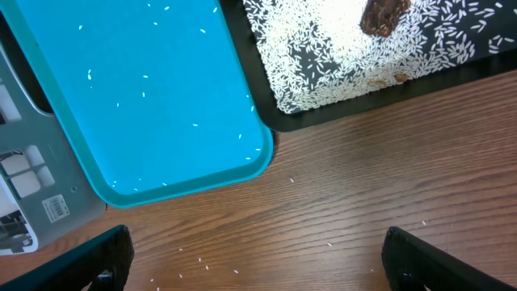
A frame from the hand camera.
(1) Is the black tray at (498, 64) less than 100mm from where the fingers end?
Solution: nope
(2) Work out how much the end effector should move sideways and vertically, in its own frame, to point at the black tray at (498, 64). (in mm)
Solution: right by 195mm, then up by 43mm
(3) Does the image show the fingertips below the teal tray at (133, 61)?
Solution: yep
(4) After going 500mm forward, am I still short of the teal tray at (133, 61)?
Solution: nope
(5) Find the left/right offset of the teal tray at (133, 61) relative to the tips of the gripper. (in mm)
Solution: left by 153mm
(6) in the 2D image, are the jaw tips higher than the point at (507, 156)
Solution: nope
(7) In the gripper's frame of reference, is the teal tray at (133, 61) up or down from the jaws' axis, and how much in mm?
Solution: up by 31mm
